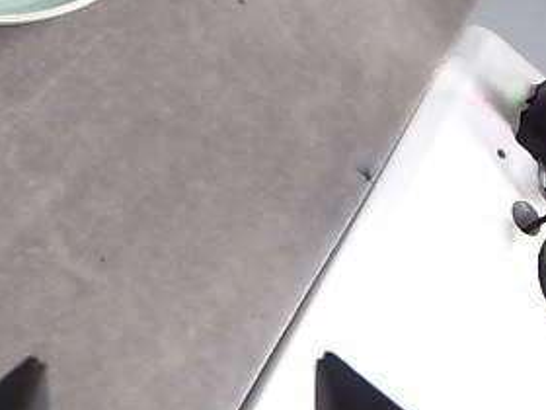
Does the spot at pixel (459, 268) appear deeper in the image than the spot at pixel (59, 123)? Answer in JSON.
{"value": true}
Which object lies further away from the lens, the spot at pixel (285, 157) or the spot at pixel (338, 368)? Answer in JSON.
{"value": "spot at pixel (285, 157)"}
is the spot at pixel (106, 86) closer than 90 cm to the camera
Answer in JSON.
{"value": true}
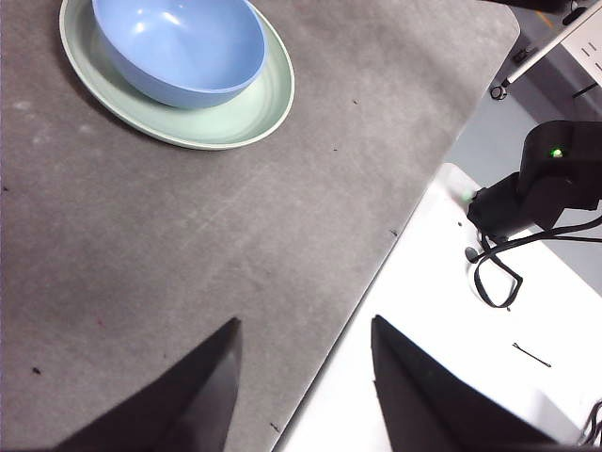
Does the spot at pixel (346, 119) appear deeper in the image than the spot at pixel (131, 297)? Answer in JSON.
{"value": true}
Which object lies further away from the lens, the spot at pixel (298, 33) or the spot at pixel (102, 113)? Answer in JSON.
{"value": "spot at pixel (298, 33)"}
is the spot at pixel (292, 24) closer than 30 cm to the camera
Answer in JSON.
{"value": false}
